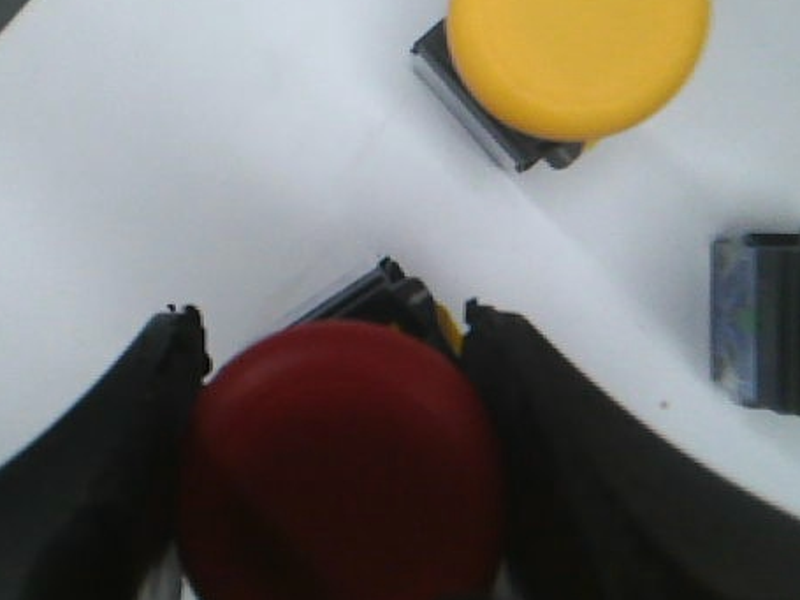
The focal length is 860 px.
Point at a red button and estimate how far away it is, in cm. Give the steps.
Location: (340, 468)
Edges: (183, 477), (501, 477)
Size in pixels = 501 - 183 = 318 px
Physical size ~ 3.4 cm
Depth = focal length * physical size / size in pixels = 860 * 3.4 / 318 = 9.2 cm
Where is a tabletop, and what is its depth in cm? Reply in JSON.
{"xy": [206, 145], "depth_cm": 20.9}
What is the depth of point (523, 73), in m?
0.130
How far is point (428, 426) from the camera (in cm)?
9.4
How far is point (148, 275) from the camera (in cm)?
20.9
